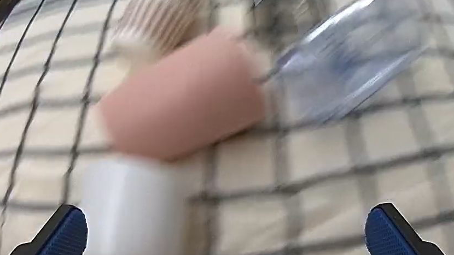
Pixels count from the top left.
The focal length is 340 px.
Question: Were the photo printed and hung upside down on a wall, which of the pink cup at (x=201, y=94) or the white cup at (x=134, y=197) would be seen nearer the ceiling?
Answer: the white cup

Question: Ignoring the half of the frame that the white cup at (x=134, y=197) is in, which half remains to look at, left or right?
Answer: right

